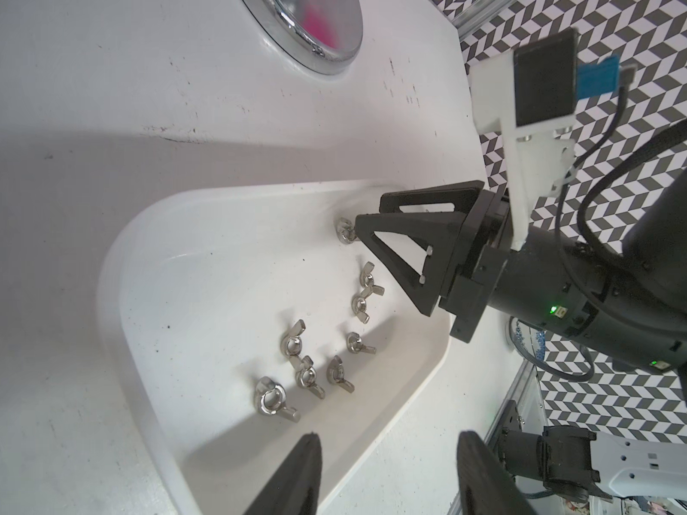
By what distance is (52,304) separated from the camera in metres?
0.147

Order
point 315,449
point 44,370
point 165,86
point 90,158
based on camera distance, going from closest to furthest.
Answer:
point 315,449 < point 44,370 < point 90,158 < point 165,86

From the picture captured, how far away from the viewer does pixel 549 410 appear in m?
0.635

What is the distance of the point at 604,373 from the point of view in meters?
0.548

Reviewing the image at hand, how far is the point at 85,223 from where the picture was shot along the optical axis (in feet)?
0.524

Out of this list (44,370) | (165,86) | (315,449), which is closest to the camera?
(315,449)

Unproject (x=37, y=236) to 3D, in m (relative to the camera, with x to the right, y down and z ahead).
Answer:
(-0.139, -0.008, 0.148)

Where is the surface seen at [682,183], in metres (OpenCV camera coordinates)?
(0.149, -0.031, 0.114)

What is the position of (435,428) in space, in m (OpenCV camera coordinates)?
(0.112, 0.196, 0.333)

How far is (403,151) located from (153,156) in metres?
0.280

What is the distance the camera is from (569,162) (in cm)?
12.6

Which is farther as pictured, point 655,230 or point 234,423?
point 234,423

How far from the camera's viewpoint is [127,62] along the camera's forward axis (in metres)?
0.186

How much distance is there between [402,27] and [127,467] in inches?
21.01

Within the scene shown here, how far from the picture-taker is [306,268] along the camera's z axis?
0.240 m

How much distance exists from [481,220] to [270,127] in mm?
179

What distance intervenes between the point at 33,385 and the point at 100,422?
1.20 inches

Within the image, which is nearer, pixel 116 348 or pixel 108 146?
pixel 116 348

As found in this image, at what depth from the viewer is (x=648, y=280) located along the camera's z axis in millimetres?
127

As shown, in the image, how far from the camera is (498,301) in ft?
0.575

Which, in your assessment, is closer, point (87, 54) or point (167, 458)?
point (167, 458)

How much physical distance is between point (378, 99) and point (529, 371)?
0.611m

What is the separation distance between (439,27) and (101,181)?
586 millimetres
